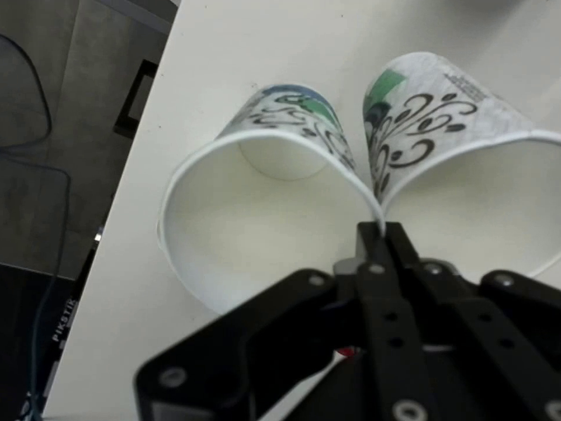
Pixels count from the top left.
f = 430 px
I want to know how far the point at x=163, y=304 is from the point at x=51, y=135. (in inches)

42.7 inches.

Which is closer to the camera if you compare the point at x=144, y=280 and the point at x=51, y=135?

The point at x=144, y=280.

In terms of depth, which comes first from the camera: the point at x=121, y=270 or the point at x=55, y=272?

The point at x=121, y=270.

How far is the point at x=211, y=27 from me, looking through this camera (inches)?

15.1 inches.

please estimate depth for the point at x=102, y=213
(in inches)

66.3 inches.

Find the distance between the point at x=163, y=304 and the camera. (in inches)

25.3 inches.

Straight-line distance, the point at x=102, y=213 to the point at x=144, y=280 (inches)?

46.9 inches.

